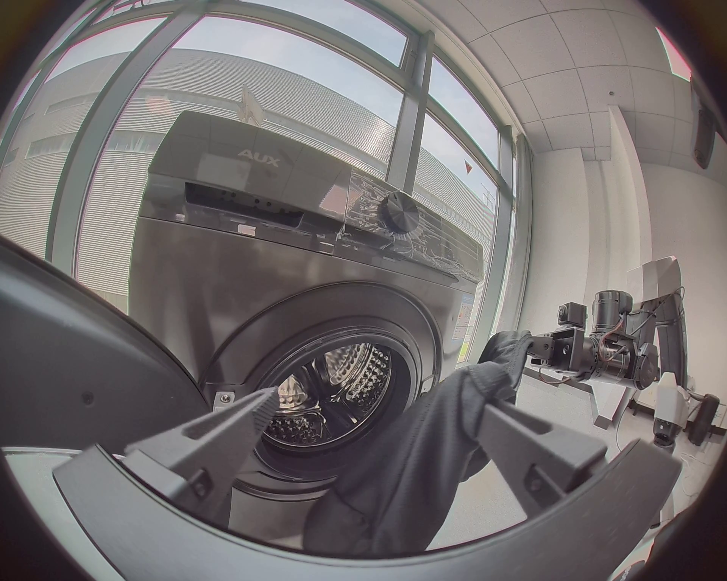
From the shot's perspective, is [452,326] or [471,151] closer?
[452,326]

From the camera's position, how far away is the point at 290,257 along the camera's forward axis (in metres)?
0.200

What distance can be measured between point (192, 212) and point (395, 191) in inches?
9.35

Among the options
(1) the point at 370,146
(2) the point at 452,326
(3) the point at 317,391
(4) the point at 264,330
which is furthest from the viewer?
(1) the point at 370,146

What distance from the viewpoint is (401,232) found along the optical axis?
0.258 metres

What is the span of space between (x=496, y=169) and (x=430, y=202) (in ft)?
4.226

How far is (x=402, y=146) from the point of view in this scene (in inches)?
36.39

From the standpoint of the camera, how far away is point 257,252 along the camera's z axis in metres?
0.182

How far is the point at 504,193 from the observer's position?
68.22 inches

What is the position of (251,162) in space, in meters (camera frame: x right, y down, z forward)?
(-0.110, -0.126, 0.157)

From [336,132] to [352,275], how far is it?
37.51 inches

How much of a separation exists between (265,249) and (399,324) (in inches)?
8.99

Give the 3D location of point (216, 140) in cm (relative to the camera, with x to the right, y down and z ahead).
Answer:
(-14.4, -14.7, 13.5)

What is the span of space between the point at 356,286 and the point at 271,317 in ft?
0.362

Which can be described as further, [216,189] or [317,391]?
[317,391]

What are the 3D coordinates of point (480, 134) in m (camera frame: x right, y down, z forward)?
(1.150, -1.531, 1.436)

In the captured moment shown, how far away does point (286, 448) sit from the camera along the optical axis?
0.307 m

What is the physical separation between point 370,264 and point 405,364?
8.07 inches

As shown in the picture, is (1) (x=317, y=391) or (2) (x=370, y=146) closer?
(1) (x=317, y=391)

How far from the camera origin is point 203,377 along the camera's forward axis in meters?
0.171

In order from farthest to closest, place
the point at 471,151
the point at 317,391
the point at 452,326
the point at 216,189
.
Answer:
the point at 471,151, the point at 317,391, the point at 452,326, the point at 216,189

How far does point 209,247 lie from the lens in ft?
0.512

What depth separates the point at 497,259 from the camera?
5.690 ft
